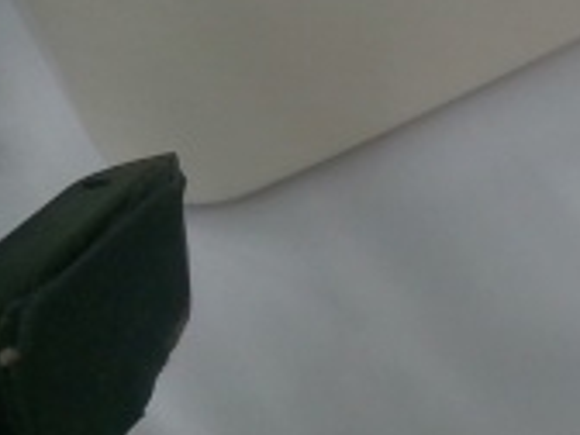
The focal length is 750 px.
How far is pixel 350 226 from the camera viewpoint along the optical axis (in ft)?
0.772

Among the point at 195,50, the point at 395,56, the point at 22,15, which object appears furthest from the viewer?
the point at 22,15

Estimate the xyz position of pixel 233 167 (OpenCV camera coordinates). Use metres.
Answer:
(-0.015, -0.014, 0.218)

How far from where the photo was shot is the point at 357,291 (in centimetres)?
22.5

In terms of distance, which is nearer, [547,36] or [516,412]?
[516,412]

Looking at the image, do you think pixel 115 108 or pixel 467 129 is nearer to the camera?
pixel 115 108

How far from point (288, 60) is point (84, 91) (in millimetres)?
50

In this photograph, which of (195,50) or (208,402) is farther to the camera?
(208,402)

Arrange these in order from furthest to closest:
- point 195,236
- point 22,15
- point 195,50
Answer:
point 22,15 → point 195,236 → point 195,50

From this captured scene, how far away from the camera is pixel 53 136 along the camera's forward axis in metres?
0.256

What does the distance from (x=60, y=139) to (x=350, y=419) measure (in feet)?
0.420

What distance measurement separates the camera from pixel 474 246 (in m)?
0.230

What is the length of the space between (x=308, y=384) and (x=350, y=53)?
9.0cm

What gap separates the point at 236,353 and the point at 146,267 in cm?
13.6

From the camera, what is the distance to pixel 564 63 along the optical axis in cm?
26.7

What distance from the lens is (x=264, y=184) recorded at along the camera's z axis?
0.763ft

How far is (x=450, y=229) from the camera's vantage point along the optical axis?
23.4 cm

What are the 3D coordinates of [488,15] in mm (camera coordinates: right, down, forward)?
(58, -59, 210)

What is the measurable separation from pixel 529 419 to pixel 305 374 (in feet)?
0.207

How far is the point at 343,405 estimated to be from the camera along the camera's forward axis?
0.209m

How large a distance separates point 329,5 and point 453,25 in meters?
0.049

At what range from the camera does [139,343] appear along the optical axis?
0.084 metres

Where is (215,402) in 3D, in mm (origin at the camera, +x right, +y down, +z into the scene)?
(-18, 49, 211)
